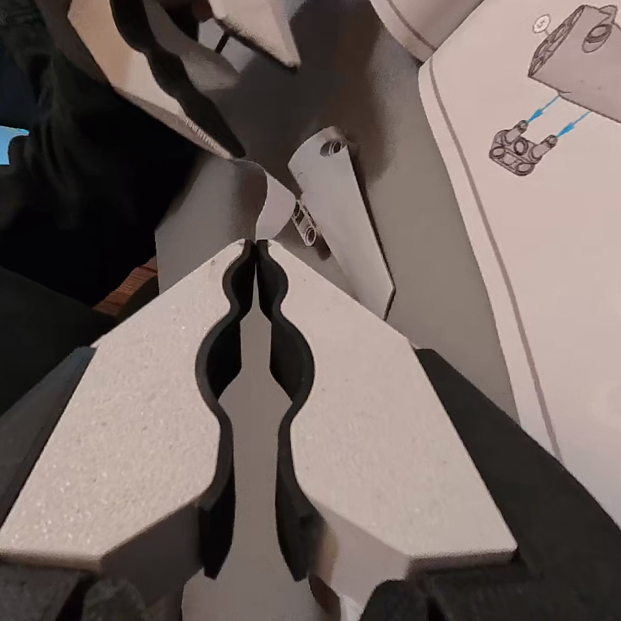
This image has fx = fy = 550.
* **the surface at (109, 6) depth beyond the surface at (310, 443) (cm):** 11.8
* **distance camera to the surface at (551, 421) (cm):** 11.7
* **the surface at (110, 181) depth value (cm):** 37.9
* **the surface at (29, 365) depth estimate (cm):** 33.1
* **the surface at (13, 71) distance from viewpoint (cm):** 126.0
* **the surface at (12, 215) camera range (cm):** 38.8
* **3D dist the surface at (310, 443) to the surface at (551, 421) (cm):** 6.1
